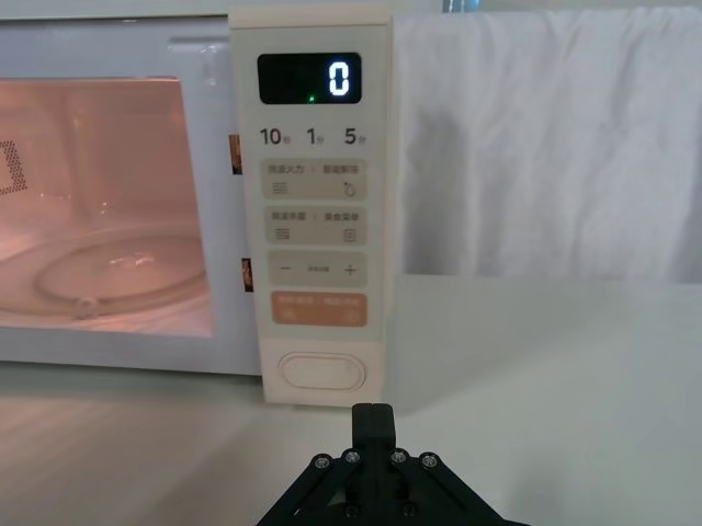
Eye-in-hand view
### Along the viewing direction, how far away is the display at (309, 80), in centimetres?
21.7

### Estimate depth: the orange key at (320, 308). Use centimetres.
26.6

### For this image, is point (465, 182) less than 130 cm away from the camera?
Yep.

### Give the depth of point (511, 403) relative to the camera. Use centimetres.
31.9

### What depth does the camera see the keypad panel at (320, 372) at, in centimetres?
28.4

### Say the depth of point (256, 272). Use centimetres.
26.0

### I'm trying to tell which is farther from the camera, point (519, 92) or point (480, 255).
point (480, 255)

